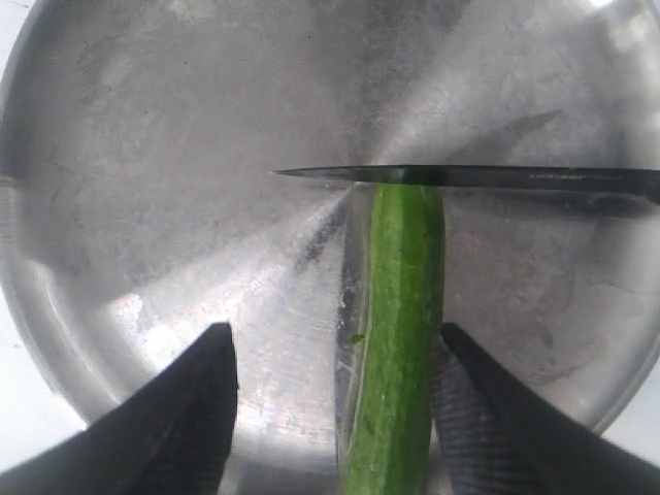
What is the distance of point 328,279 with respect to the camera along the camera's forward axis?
0.202 m

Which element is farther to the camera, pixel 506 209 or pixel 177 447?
pixel 506 209

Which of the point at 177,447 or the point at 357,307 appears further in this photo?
the point at 357,307

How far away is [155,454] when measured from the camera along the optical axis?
0.222 ft

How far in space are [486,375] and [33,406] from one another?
191 mm

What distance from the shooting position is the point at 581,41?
20.3cm

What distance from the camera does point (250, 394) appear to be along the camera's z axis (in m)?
0.203

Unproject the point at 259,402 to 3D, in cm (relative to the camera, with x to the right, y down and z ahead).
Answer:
(-2.8, 7.1, 20.3)

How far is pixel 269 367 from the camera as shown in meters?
0.203

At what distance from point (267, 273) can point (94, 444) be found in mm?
132

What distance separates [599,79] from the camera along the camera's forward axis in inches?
8.02

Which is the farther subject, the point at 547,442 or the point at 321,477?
the point at 321,477

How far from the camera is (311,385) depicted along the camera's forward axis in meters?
0.203

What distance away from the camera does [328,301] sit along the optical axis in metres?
0.202

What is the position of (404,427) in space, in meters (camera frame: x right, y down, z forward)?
(0.023, 0.062, 0.155)

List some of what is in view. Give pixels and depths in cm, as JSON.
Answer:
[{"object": "vegetable", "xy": [397, 341], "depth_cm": 15.9}]

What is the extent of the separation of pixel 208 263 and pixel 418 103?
0.345 ft

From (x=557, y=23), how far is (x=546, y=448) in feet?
0.603
